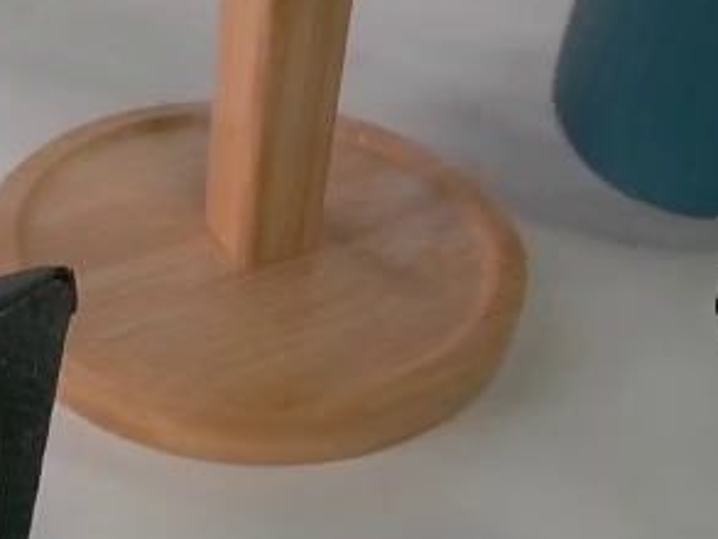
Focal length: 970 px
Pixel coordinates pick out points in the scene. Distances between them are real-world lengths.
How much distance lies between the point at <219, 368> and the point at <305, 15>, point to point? 7.3 centimetres
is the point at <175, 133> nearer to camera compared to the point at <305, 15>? no
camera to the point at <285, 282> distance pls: 22.0 centimetres
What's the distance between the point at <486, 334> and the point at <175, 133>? 10.4 centimetres
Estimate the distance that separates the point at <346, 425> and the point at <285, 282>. 4.1 centimetres
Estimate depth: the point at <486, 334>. 21.6 centimetres
